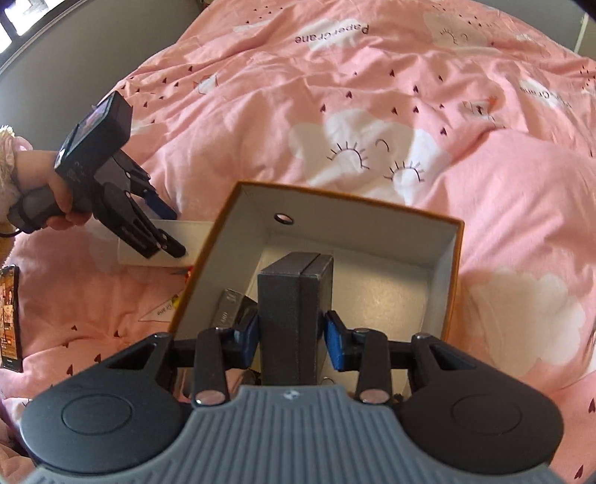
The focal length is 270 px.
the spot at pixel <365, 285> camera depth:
31 cm
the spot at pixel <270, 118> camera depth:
37 cm
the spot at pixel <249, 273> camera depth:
33 cm
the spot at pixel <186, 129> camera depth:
42 cm
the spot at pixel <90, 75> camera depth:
94 cm
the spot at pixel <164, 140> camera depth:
42 cm
